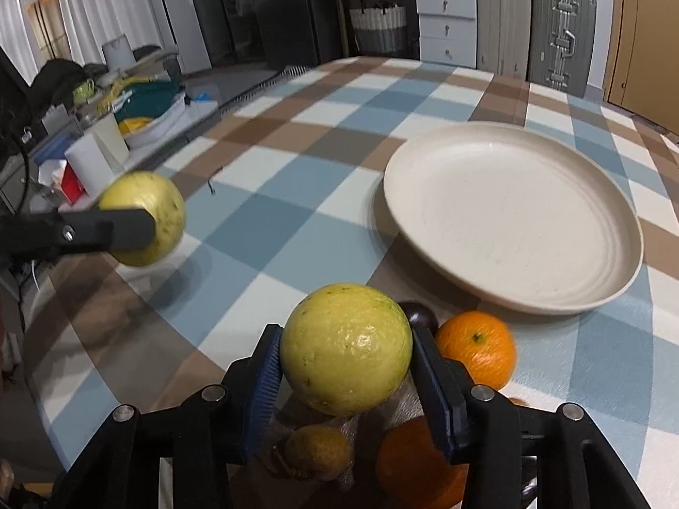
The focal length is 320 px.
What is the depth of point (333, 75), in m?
0.46
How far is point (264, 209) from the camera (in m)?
0.24
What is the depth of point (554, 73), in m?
1.18
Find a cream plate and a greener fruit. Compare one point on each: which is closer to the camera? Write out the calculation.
Cream plate: at (516, 216), depth ≈ 20.5 cm
Greener fruit: at (347, 339), depth ≈ 9.5 cm
Comparison: 9.5 < 20.5
Closer: greener fruit
